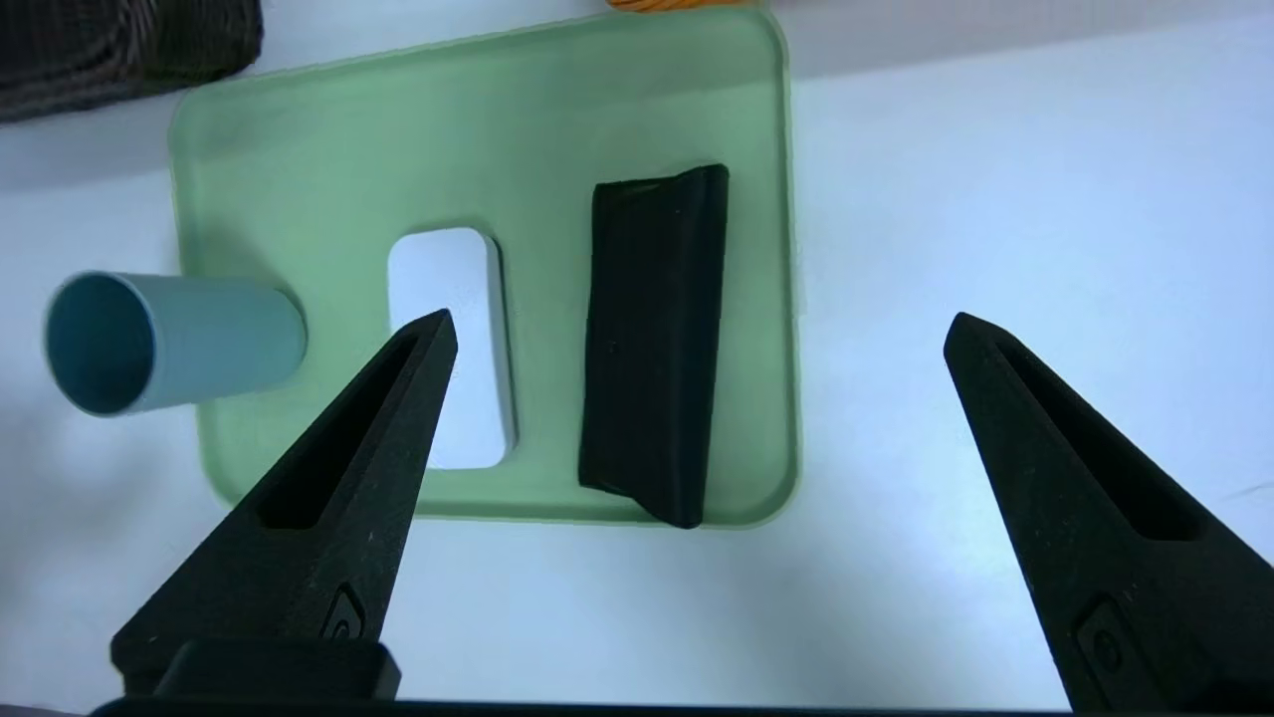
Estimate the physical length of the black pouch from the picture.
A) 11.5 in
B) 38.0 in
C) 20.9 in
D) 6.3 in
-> D)
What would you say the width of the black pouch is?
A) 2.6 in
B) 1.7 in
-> A)
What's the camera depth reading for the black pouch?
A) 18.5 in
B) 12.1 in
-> B)
